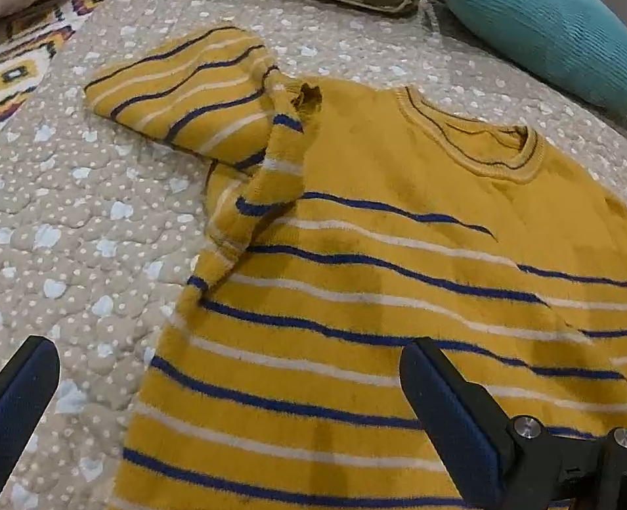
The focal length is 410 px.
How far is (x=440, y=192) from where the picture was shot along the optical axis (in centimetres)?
26.7

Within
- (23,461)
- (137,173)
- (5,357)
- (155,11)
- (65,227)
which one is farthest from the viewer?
(155,11)

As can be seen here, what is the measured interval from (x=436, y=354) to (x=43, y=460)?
168 mm

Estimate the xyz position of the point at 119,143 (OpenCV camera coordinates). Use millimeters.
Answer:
(-131, -76, 246)

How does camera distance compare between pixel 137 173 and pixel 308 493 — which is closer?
pixel 308 493

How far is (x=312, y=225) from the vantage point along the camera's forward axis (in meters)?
0.230

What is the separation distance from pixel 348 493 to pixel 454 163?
0.237 metres

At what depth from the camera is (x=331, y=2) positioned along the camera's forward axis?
0.445 metres

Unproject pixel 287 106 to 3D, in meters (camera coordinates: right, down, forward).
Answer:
(-0.011, -0.072, 0.189)

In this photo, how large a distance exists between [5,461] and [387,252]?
0.665 ft

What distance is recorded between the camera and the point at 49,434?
143 mm

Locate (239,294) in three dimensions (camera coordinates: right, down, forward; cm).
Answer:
(-3.7, 2.0, 20.1)

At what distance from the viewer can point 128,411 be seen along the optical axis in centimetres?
16.2

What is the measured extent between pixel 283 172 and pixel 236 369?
9.5cm

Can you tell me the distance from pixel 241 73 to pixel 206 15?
22.4cm

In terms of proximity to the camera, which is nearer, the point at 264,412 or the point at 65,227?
the point at 264,412

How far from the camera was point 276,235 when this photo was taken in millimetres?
224

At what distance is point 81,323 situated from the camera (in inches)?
6.96

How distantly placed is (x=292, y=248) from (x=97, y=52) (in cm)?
27.7

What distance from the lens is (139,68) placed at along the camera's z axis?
0.248 metres

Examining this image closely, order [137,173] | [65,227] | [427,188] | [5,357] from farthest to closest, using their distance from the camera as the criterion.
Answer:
1. [427,188]
2. [137,173]
3. [65,227]
4. [5,357]

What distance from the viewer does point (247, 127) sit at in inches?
8.15

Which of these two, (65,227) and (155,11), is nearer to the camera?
(65,227)
